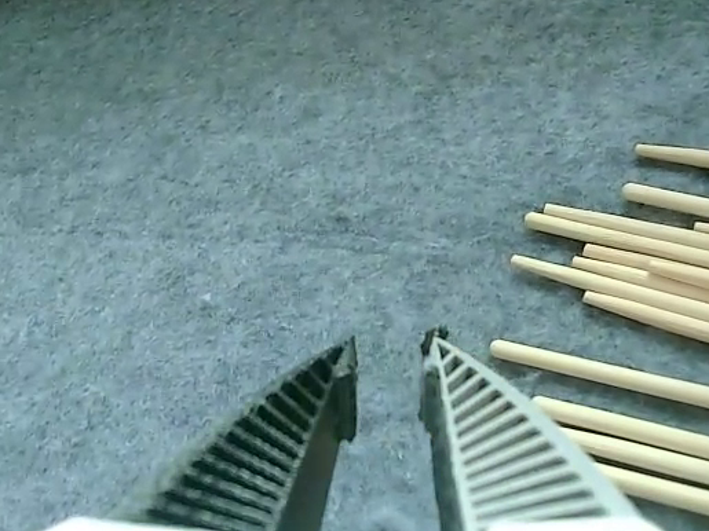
Would the spot at pixel x=705, y=43 be farther from the viewpoint than the spot at pixel x=380, y=52? True or false? Answer: false
Hey, which is nearer the camera, the spot at pixel x=545, y=241 or the spot at pixel x=139, y=352? Answer: spot at pixel x=545, y=241
Find the depth of the spot at pixel x=310, y=387. Answer in centimeters. Answer: 11.6
What is the distance between the camera and the spot at pixel x=292, y=10, in centimeters? Answer: 33.0
Tell me the distance from the viewpoint to the spot at pixel x=596, y=479. Answer in centimeters. Answer: 8.5
